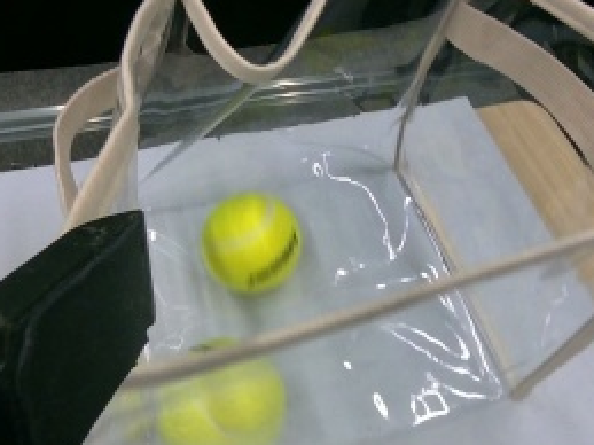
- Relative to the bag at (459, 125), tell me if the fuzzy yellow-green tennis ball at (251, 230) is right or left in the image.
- left
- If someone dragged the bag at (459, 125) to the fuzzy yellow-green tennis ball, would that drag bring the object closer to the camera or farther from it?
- closer
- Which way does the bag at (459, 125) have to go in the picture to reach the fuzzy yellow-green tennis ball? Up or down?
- down
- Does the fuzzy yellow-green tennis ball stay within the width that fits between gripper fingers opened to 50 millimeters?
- no
